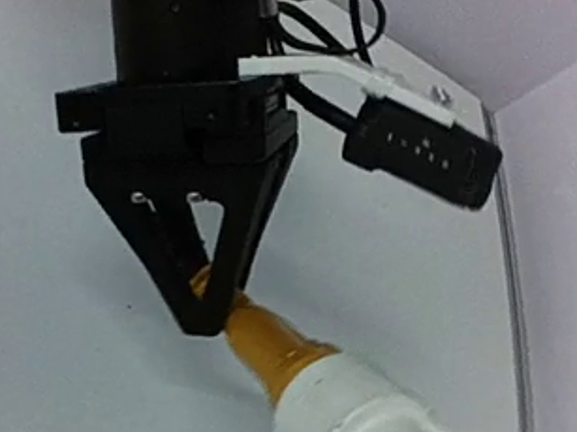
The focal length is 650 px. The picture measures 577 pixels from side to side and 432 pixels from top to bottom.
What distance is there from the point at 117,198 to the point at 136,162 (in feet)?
0.054

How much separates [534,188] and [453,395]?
30.8 centimetres

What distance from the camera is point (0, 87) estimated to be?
389mm

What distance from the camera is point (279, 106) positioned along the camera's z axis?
0.767ft

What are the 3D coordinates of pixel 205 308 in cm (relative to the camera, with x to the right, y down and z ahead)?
(-3.2, 3.6, 25.0)

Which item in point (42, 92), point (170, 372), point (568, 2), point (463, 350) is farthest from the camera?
point (568, 2)

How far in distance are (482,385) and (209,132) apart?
1.390 feet

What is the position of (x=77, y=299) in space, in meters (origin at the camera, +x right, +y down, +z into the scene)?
(-0.121, 0.047, 0.358)

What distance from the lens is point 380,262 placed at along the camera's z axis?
1.729 ft

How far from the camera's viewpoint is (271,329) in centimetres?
23.5

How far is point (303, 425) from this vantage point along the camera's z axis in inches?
6.96

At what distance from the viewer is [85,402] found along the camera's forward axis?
1.095ft

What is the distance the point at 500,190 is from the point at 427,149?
0.561 m

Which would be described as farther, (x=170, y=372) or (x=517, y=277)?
(x=517, y=277)

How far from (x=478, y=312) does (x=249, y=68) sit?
43.7 centimetres

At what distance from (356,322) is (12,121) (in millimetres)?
284

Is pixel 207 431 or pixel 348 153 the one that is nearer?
pixel 348 153

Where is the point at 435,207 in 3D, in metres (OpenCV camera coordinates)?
(0.140, -0.010, 0.610)

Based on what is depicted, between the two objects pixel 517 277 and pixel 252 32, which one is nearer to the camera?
pixel 252 32

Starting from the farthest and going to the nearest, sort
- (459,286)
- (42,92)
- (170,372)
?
1. (459,286)
2. (42,92)
3. (170,372)

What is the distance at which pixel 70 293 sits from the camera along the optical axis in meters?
0.357

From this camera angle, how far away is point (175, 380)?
0.372m

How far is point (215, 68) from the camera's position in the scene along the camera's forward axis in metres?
0.219
